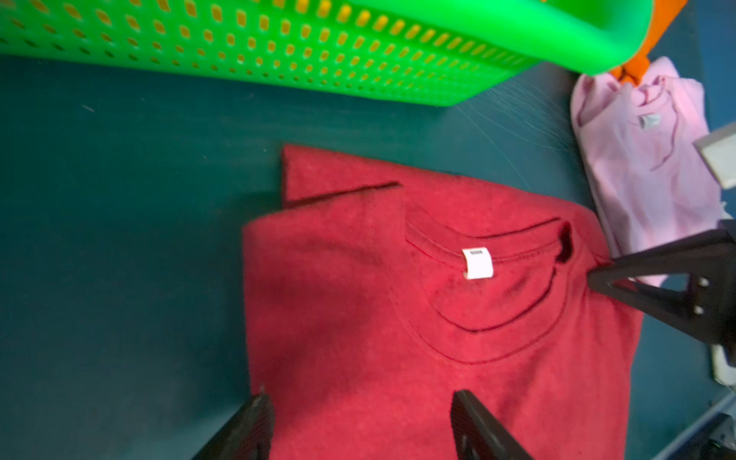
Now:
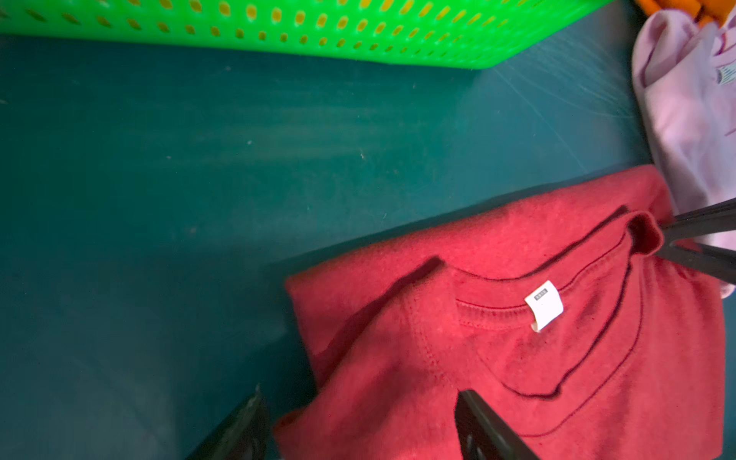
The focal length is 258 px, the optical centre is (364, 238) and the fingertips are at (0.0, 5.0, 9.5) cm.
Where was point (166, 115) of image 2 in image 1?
[204, 126]
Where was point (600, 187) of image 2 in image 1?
[540, 197]
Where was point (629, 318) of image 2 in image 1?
[550, 309]
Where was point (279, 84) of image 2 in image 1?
[289, 108]
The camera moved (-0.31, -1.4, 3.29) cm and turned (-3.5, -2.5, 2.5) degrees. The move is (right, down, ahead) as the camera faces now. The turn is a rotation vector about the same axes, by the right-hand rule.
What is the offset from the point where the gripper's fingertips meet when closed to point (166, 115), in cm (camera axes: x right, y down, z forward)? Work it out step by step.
Same point in image 1: (204, 126)
Lens distortion: small
Without the rotation = (204, 126) rotated by (3.5, 2.5, -2.5) degrees = (210, 117)
Shift in x = 210 − 166 = 44 px
Pixels from centre = 210 − 364 = -154 px
Depth = (focal length × move right − pixels from centre × move ahead) ÷ shift = (258 × (-0.31) − (-154) × 3.29) ÷ 44 = (-79.98 − (-506.66)) ÷ 44 = 426.68 ÷ 44 = 9.7 cm
Right of the camera ≈ -7.5 cm
Down from the camera ≈ -4.3 cm
From the fingertips = (right, down, depth) − fingertips = (-7.5, -4.3, 9.7) − (0.0, 5.0, 9.5) = (-7.5, -9.3, 0.2) cm
Would the fingertips close on that exact spot? no
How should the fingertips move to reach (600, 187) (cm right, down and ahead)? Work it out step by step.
Same point in image 1: (540, 197)
Lens distortion: small
Without the rotation = (540, 197) rotated by (3.5, 2.5, -2.5) degrees = (557, 171)
Shift in x = 557 − 600 = -43 px
Pixels from centre = 557 − 364 = 193 px
Depth = (focal length × move right − pixels from centre × move ahead) ÷ shift = (258 × (-0.31) − 193 × 3.29) ÷ (-43) = (-79.98 − 634.97) ÷ (-43) = -714.95 ÷ (-43) = 16.6 cm
Right of the camera ≈ 15.2 cm
Down from the camera ≈ -3.1 cm
From the fingertips = (right, down, depth) − fingertips = (15.2, -3.1, 16.6) − (0.0, 5.0, 9.5) = (15.2, -8.1, 7.1) cm
Would the fingertips close on that exact spot? no
